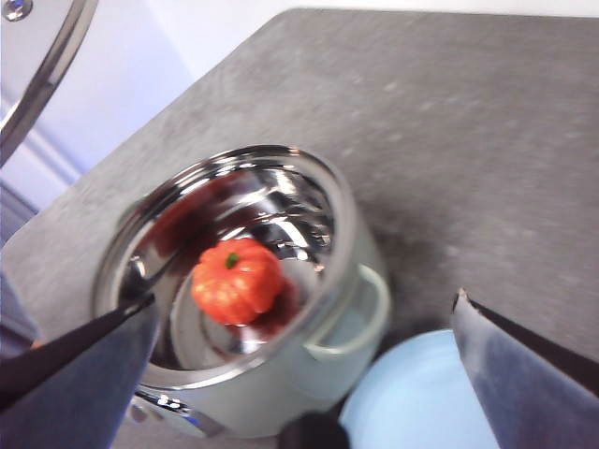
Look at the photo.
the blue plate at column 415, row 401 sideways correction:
9 centimeters right
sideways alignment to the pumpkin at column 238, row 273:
6 centimeters left
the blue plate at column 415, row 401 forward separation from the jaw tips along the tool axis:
16 centimeters
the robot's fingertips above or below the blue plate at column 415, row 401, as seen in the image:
above
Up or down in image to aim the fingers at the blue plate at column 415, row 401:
down
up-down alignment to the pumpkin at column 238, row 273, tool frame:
10 centimeters down
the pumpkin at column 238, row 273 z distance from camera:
37 centimeters
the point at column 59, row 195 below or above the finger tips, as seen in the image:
above
